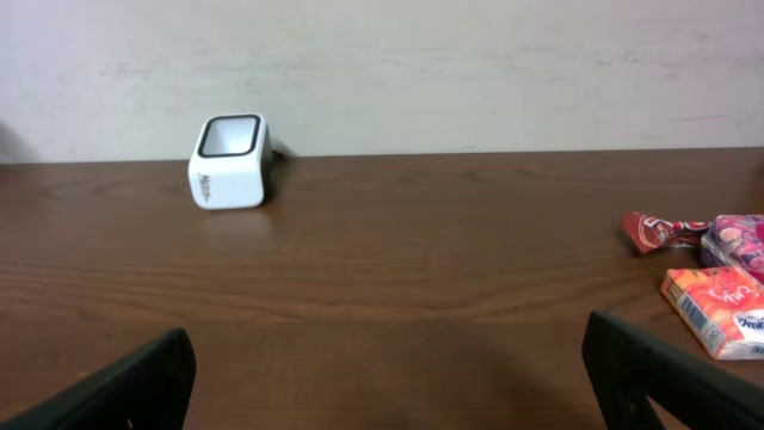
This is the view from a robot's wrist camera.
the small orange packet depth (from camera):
29.1 centimeters.
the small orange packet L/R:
Right.
